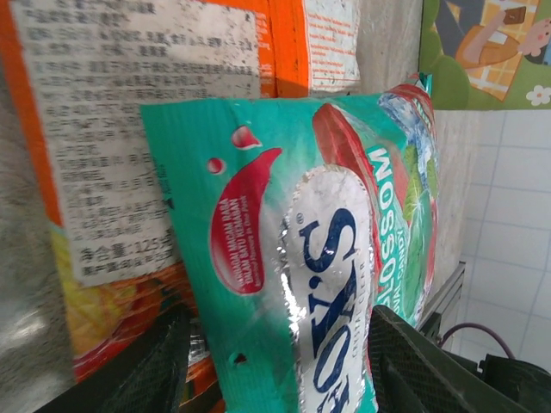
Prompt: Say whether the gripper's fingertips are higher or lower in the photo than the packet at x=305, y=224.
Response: The gripper's fingertips are lower in the photo.

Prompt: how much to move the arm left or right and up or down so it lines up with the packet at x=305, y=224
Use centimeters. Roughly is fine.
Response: Pointing the fingers straight at the packet at x=305, y=224 calls for a shift of 1 centimetre to the right and 3 centimetres up.

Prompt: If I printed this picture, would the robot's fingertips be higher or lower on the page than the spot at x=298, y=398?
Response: In the picture, the robot's fingertips appear higher than the spot at x=298, y=398.

